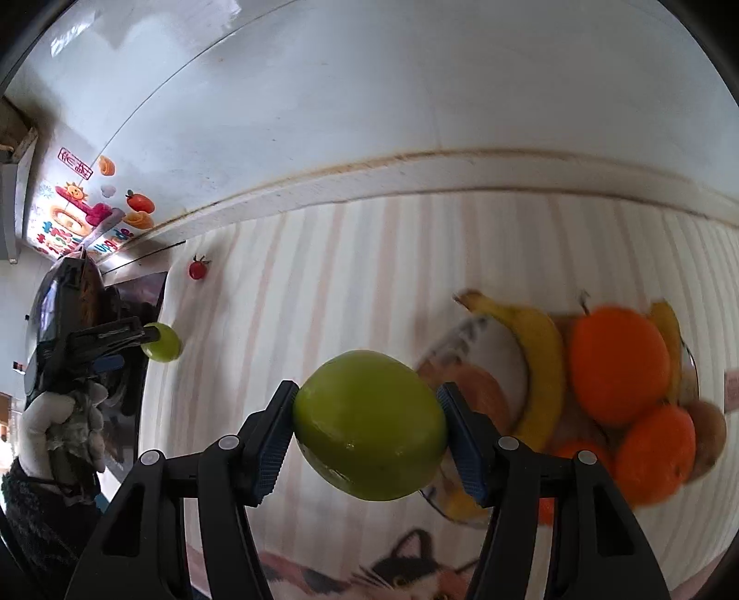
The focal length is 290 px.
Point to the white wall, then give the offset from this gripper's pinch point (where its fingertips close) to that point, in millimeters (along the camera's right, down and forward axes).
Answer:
[369, 115], offset (1, -216, 85)

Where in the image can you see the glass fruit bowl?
(467,333)

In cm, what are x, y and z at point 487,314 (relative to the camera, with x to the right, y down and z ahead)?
(8.3, 0.1, 18.4)

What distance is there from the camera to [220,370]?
0.975 ft

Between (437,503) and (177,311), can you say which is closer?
(437,503)

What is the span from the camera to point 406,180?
0.910 ft

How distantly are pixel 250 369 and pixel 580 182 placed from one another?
1.351 ft

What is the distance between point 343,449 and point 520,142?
0.954ft

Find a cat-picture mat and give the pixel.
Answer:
(407, 573)

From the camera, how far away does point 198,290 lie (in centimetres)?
35.5

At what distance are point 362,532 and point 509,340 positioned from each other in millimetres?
203

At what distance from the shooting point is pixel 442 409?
97mm

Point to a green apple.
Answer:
(369, 424)

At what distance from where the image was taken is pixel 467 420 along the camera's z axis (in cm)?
8.4

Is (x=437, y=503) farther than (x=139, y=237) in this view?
No

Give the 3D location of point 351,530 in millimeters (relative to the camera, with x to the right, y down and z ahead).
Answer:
(-14, 191, 198)

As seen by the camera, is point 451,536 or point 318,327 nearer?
point 451,536

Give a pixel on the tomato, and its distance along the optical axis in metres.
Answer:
[198,269], 0.351 metres

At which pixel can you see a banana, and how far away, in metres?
[536,360], 0.164 metres

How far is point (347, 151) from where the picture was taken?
26.0cm

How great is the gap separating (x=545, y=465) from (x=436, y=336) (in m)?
0.175

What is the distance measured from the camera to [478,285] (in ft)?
0.783

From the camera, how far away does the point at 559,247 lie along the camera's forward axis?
22.3 cm
